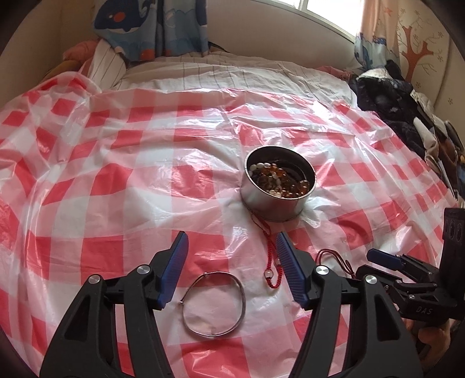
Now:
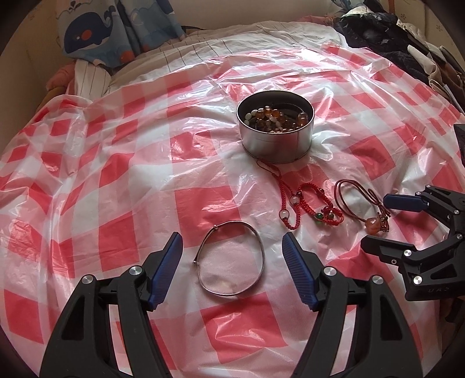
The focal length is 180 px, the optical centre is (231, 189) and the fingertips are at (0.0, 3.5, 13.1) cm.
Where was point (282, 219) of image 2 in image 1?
[266, 278]
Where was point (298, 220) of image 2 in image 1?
[279, 280]
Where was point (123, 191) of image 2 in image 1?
[116, 210]
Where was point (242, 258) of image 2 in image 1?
[224, 305]
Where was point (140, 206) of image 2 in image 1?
[134, 234]
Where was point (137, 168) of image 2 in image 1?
[135, 191]
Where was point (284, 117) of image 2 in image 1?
[286, 177]
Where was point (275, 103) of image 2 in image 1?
[280, 160]
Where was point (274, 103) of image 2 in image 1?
[279, 159]
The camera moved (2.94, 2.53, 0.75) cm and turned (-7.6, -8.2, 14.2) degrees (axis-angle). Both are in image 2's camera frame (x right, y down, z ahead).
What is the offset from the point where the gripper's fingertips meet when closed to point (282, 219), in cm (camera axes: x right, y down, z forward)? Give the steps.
In image 1: (266, 278)
Lens distortion: too large to triangulate
Estimated depth: about 15.8 cm
Right of the camera: about 4.7 cm
Down from the camera: about 2.7 cm
Offset = (right, down, depth) - fingertips = (4.7, 2.7, 15.8) - (0.0, 3.5, 13.1) = (4.7, -0.8, 2.7) cm
Between the fingers? no
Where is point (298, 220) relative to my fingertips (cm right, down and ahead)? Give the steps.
In image 1: (279, 280)
Lens distortion: too large to triangulate
Estimated depth: about 15.7 cm
Right of the camera: about 6.3 cm
Down from the camera: about 2.8 cm
Offset = (right, down, depth) - fingertips = (6.3, 2.8, 15.7) - (0.0, 3.5, 13.1) = (6.3, -0.7, 2.6) cm
Between the fingers? no
